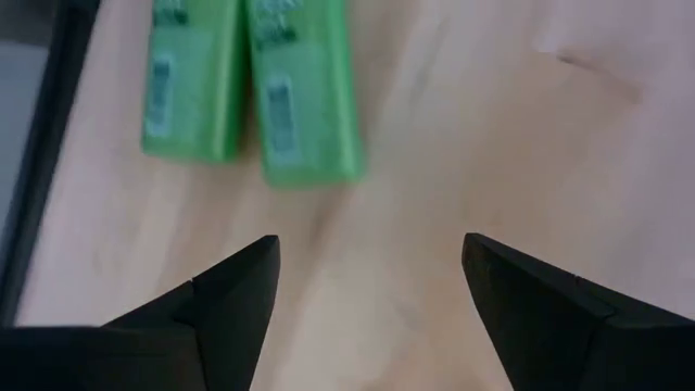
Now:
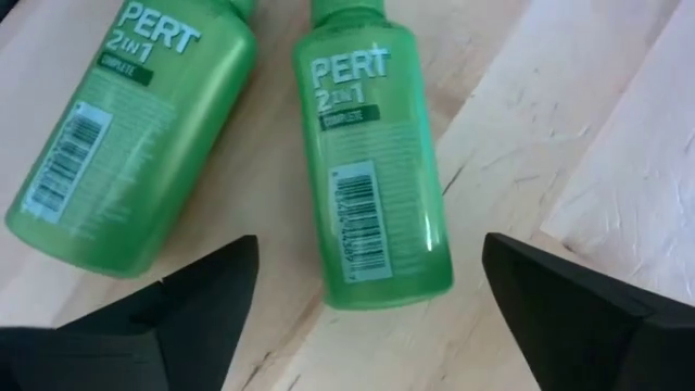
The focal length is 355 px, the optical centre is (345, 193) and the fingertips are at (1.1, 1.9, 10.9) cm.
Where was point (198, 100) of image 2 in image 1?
[224, 24]
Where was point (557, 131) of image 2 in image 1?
out of view
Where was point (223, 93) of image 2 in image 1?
[239, 14]
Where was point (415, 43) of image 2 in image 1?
out of view
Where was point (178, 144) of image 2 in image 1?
[222, 61]
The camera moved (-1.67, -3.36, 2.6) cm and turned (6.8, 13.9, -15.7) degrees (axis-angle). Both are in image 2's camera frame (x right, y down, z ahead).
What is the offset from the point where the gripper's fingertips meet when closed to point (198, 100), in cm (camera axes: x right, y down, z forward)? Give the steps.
Same point in image 1: (224, 24)
Lens distortion: small
Corrected for the turn = (224, 24) rotated by (-6.8, -13.9, 15.7) degrees = (178, 20)
Disparity in y = 20 - 100 = -80 px
Pixels from centre = 20 - 193 = -173 px
Depth = (focal length * move down - pixels from centre * move ahead) / disparity = (355 * (-3.36) - (-173) * 2.6) / (-80) = (-1192.8 - (-449.8)) / (-80) = -743 / (-80) = 9.3 cm
Right of the camera = (x - centre x) * depth / focal length = (198 - 345) * 9.3 / 355 = -3.9 cm
Down from the camera = (y - centre y) * depth / focal length = (100 - 193) * 9.3 / 355 = -2.4 cm
From the fingertips = (right, down, depth) - fingertips = (-3.9, -2.4, 9.3) - (1.1, 1.9, 10.9) = (-5.0, -4.3, -1.6) cm
Between the fingers? no
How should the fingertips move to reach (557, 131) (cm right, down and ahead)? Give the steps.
Same point in image 1: out of view, so can't triangulate
Estimated depth ~ 11.9 cm
Right of the camera = (x - centre x) * depth / focal length = (557 - 345) * 11.9 / 355 = 7.1 cm
Down from the camera = (y - centre y) * depth / focal length = (131 - 193) * 11.9 / 355 = -2.1 cm
From the fingertips = (right, down, depth) - fingertips = (7.1, -2.1, 11.9) - (1.1, 1.9, 10.9) = (6.0, -4.0, 1.0) cm
Between the fingers? no
